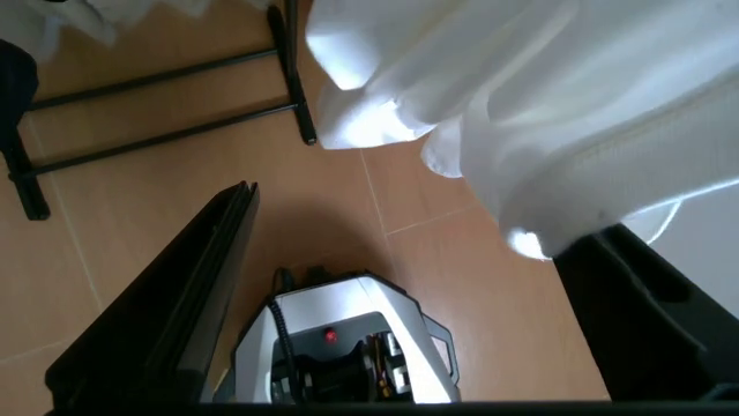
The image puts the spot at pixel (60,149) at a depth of 39.1 in.
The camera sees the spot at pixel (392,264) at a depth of 47.7 in.
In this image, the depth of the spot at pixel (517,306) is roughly 51.2 in.
